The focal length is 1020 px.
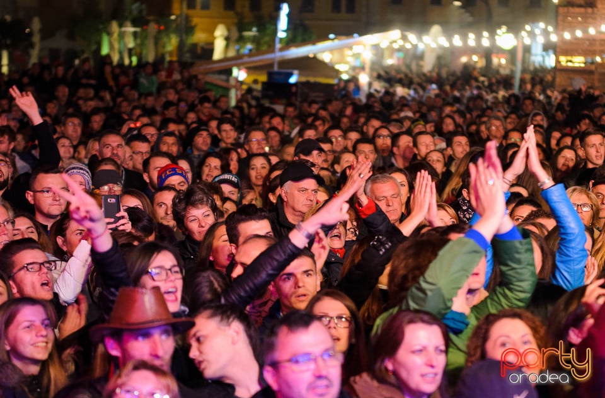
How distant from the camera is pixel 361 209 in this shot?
6.24 metres

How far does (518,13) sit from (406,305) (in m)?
70.6

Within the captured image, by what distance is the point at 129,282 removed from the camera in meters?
4.91

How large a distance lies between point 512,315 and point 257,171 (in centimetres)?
635

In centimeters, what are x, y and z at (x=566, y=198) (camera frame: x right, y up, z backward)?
(148, 0, -575)

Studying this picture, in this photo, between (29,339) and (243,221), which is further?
(243,221)

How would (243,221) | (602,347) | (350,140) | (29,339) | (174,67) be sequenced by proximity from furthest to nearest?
(174,67), (350,140), (243,221), (29,339), (602,347)

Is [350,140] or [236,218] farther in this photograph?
[350,140]

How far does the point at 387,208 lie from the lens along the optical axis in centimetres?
773

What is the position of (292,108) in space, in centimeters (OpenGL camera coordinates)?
(-19, 176, -1994)

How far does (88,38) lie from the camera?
5141 cm

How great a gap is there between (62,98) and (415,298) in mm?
16170

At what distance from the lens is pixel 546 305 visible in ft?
17.2

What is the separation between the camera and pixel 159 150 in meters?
11.5

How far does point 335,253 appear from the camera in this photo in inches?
286

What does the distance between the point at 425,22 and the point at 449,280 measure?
243 ft

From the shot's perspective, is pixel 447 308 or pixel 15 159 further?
pixel 15 159

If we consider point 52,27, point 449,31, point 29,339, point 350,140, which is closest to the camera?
point 29,339

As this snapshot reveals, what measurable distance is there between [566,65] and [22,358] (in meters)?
19.5

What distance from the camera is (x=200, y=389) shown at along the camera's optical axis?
15.0ft

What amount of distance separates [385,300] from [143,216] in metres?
2.09

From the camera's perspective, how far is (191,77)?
26688 millimetres

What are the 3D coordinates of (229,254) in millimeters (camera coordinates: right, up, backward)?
(-474, -360, -6613)
